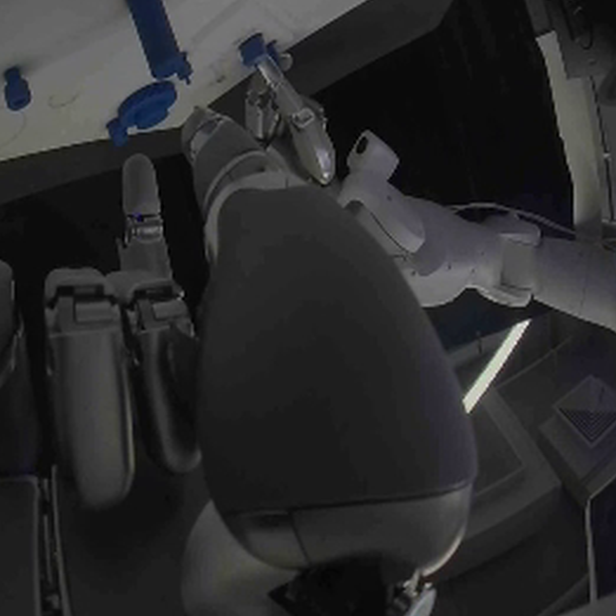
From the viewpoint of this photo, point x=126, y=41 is 0.134 m away.
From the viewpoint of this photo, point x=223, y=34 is 0.206 m away.
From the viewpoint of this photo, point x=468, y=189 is 1.362 m away.
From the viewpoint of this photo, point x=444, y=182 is 1.368 m away.
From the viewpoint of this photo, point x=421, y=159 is 1.318 m away.
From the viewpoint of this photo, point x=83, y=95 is 0.166 m away.
